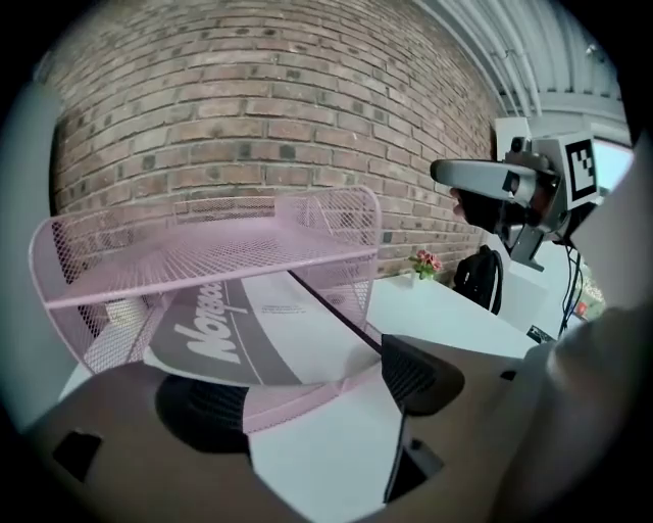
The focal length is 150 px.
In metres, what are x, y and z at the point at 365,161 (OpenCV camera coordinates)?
(0.125, -0.300, 0.414)

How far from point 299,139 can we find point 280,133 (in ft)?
0.168

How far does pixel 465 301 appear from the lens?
17.27 inches

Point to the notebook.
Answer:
[255,328]

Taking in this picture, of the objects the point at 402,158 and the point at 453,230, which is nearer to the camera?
the point at 402,158

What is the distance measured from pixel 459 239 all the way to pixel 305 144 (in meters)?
1.019

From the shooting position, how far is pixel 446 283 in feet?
2.926

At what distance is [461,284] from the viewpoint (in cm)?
62.7

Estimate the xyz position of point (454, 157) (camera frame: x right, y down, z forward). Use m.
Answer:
(0.648, -0.514, 0.546)

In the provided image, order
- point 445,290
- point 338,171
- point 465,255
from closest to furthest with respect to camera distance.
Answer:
point 338,171 → point 445,290 → point 465,255

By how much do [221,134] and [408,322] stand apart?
26.33 inches

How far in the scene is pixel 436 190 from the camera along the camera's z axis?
0.564m

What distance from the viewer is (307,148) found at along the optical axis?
347mm

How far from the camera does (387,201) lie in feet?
1.611

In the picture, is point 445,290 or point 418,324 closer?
point 418,324

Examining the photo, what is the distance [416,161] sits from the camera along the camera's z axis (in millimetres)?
477

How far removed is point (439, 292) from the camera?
0.504 metres

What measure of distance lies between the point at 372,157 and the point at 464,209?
379 millimetres
